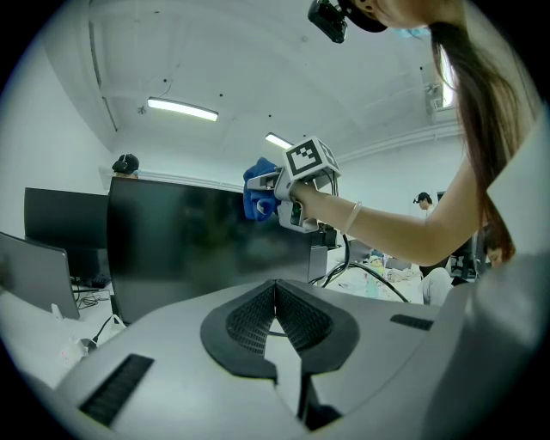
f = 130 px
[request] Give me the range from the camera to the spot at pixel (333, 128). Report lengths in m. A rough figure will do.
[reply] 2.5m
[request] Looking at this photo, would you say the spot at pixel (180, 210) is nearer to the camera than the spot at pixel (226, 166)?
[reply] Yes
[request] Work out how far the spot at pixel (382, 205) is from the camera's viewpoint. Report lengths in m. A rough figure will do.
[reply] 2.3m
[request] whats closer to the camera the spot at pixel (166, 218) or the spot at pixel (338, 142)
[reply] The spot at pixel (166, 218)
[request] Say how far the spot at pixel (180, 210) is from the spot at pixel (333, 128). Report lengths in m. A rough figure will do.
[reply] 3.5m
